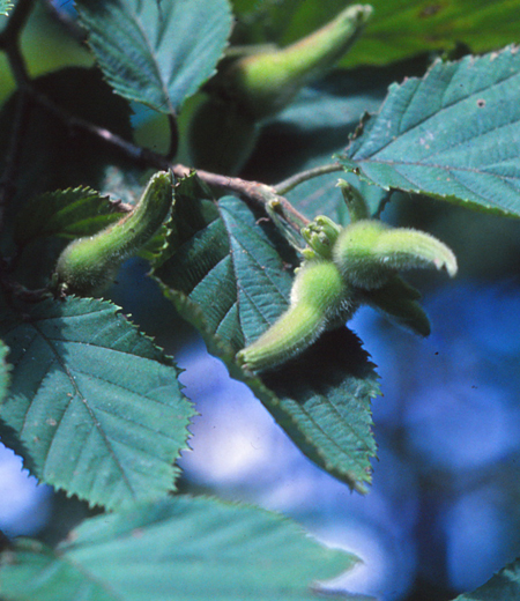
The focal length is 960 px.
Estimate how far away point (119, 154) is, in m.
0.280
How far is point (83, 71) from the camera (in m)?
0.298
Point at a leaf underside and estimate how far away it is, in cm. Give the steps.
Position in the image: (250, 302)
Edge pixels: (178, 188), (370, 475)
Apparent span = sqrt((370 - 178)**2 + (475 - 188)**2) = 345 px
Real span ~ 8.3 cm
Distance = focal length * real span / apparent span = 960 * 8.3 / 345 = 23.1 cm
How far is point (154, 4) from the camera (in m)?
0.288
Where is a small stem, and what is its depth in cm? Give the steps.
Position in the image: (178, 169)
Edge pixels: (30, 90), (307, 220)
Apparent span = sqrt((307 - 30)**2 + (220 - 90)**2) = 306 px
Real span ~ 8.1 cm
Distance = focal length * real span / apparent span = 960 * 8.1 / 306 = 25.4 cm
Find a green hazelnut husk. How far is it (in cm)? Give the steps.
Position in the image: (112, 243)
Edge pixels: (59, 294), (171, 188)
Apparent span = sqrt((171 - 59)**2 + (294 - 188)**2) = 154 px
Real span ~ 3.7 cm
Distance = focal length * real span / apparent span = 960 * 3.7 / 154 = 23.1 cm
